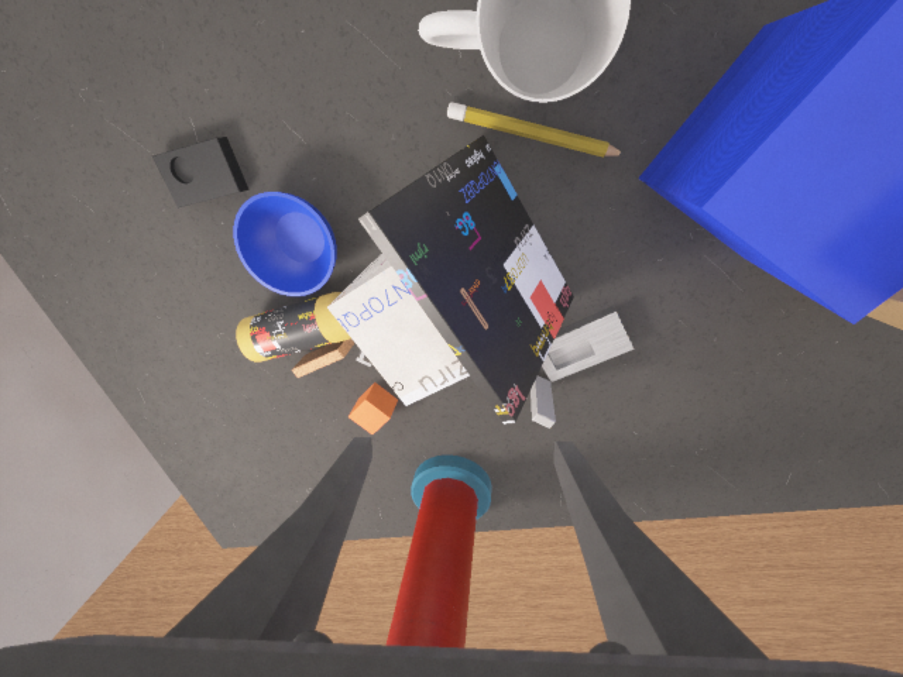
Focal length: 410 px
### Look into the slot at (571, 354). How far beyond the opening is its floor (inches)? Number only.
0.3

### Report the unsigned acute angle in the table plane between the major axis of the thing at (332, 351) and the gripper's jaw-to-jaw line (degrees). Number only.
28

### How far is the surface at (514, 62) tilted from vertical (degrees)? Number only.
90

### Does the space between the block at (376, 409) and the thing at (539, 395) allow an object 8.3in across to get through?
No

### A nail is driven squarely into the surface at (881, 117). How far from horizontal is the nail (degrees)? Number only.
90

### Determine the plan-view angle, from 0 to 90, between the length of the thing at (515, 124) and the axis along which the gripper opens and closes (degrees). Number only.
13

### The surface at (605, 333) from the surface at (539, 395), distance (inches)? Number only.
3.0

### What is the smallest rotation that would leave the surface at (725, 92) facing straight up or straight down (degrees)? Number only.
90

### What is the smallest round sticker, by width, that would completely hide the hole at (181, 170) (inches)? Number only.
0.8

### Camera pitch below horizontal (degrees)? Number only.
61

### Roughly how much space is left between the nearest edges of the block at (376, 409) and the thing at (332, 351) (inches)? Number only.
1.9

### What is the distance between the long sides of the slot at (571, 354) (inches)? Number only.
0.8

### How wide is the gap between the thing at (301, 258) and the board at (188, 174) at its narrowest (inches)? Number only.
0.7

